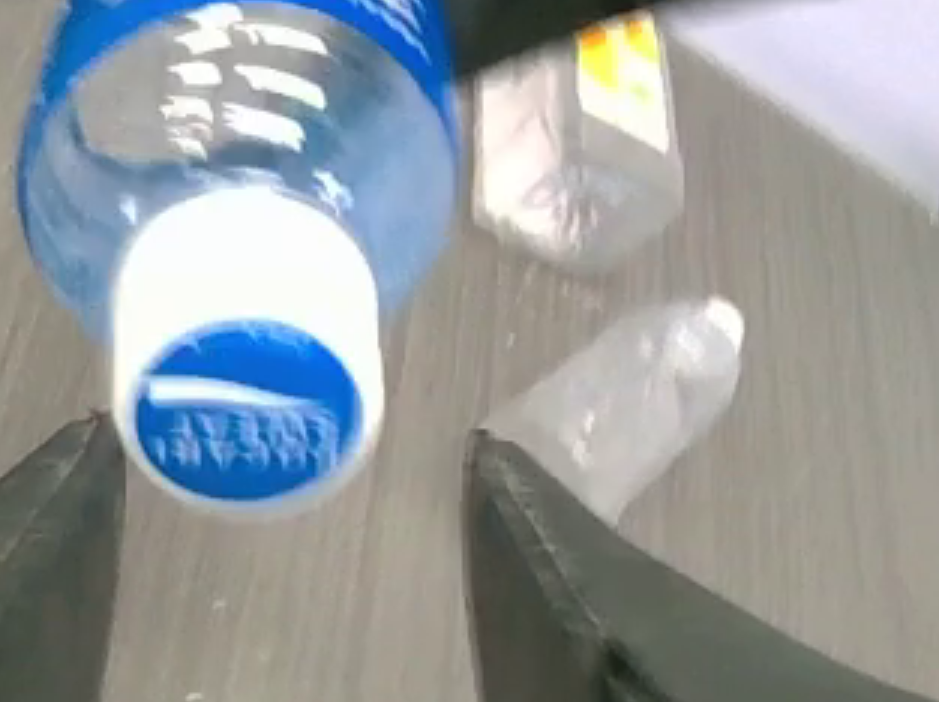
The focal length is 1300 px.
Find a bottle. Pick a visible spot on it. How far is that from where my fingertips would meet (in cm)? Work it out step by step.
Where the fingertips would meet: at (286, 460), depth ≈ 14.9 cm
Bottle: at (238, 127), depth ≈ 15.8 cm
Ahead = object depth - fingertip depth = 15.8 - 14.9 = 0.9 cm
Right of the fingertips ≈ -0.6 cm
Down from the fingertips ≈ -3.9 cm
Distance = sqrt(ahead^2 + right^2 + down^2) = sqrt(0.9^2 + (-0.6)^2 + (-3.9)^2) = 4.0 cm
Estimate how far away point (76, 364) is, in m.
0.471
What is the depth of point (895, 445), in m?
0.732
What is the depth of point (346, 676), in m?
0.470
